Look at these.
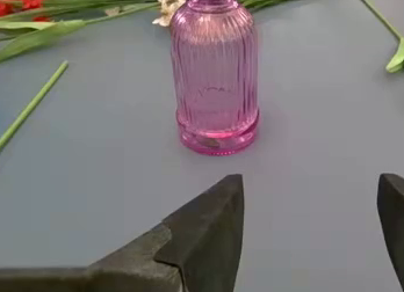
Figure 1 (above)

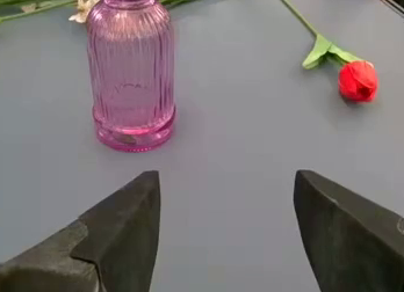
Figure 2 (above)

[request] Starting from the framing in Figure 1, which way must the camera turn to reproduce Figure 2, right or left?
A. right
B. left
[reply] A
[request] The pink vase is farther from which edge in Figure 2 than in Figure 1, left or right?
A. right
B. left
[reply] A
